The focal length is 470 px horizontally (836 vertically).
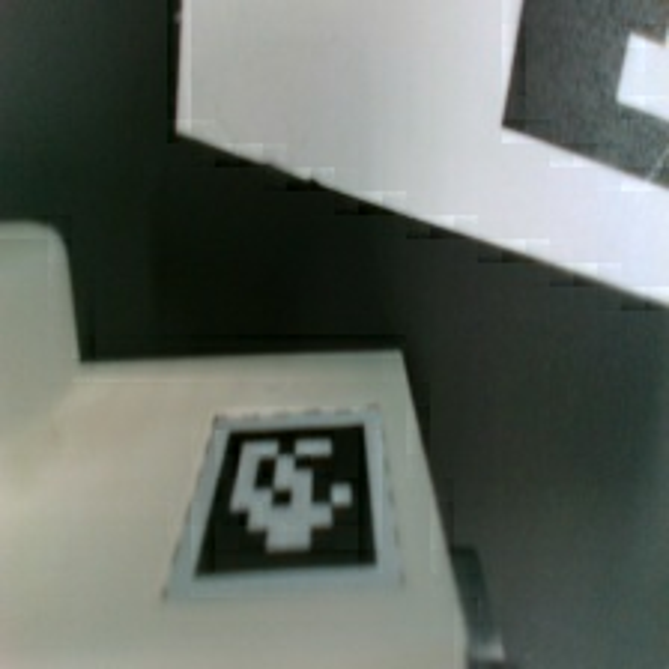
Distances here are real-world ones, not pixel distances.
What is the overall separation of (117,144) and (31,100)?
0.046ft

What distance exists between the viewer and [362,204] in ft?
0.27

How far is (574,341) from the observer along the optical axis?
87 millimetres

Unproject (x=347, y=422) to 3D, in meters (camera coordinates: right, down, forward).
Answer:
(0.001, 0.007, 0.065)

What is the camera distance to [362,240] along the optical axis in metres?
0.08

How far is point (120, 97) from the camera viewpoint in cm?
7.7

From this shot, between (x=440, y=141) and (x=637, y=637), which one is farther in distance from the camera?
(x=637, y=637)

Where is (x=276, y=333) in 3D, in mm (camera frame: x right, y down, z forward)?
(-11, 0, 85)

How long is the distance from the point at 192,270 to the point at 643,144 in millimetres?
78

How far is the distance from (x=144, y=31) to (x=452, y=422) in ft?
0.21

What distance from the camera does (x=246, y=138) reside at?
3.10 inches

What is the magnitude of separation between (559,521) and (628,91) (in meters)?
0.05

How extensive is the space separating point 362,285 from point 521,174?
2.9cm

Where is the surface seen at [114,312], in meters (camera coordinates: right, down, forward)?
(-0.040, -0.002, 0.083)

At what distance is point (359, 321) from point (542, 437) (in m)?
0.04

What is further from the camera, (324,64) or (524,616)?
(524,616)

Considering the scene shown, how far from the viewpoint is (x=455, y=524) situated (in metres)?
0.09

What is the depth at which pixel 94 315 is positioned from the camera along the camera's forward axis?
0.08 m

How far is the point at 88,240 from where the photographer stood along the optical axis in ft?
0.27

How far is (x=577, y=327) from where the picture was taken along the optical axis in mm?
86
